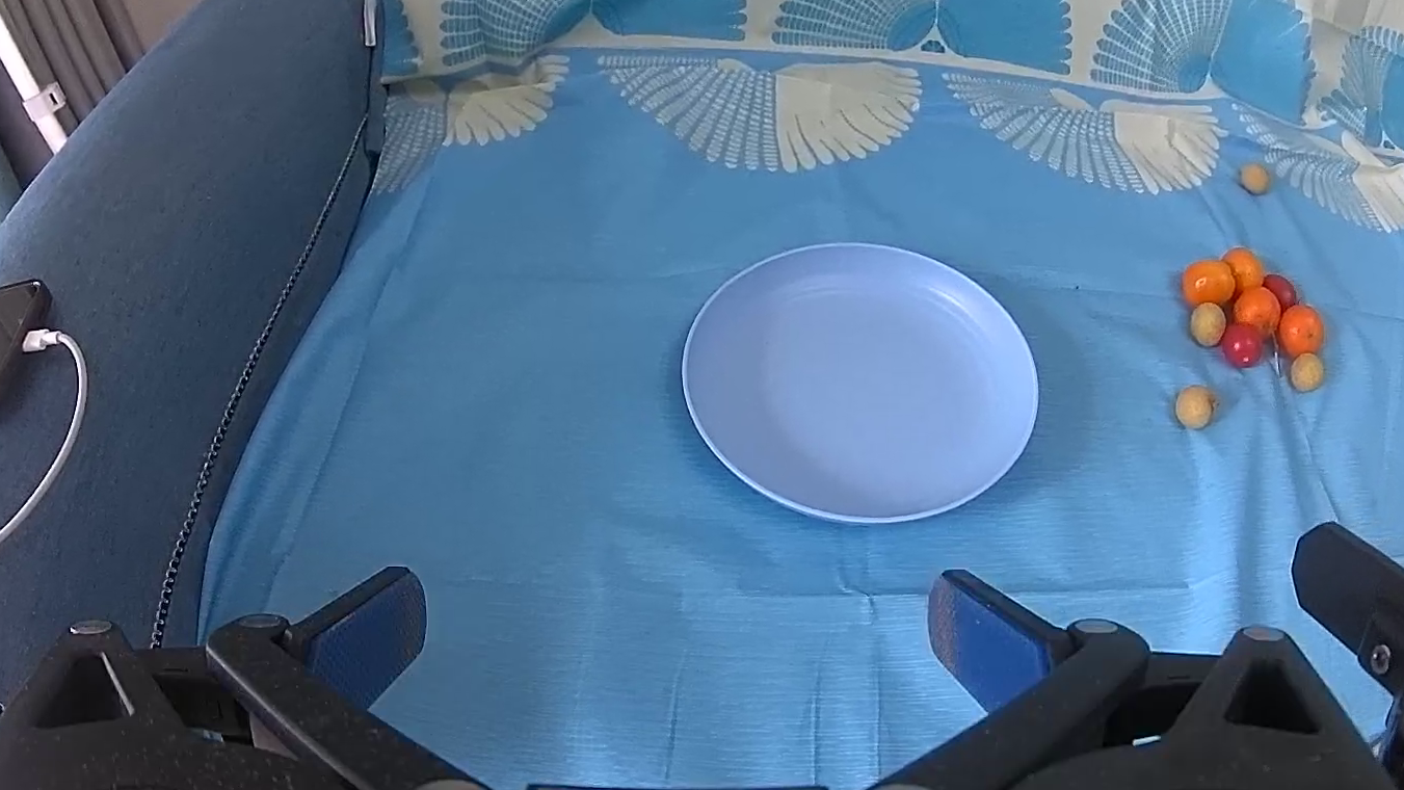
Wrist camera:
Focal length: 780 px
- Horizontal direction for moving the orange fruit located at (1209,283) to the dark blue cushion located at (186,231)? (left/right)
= left
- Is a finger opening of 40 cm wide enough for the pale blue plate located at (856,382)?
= yes
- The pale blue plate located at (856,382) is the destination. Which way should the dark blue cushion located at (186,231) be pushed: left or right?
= right
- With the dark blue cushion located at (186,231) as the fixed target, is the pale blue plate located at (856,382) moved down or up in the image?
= up
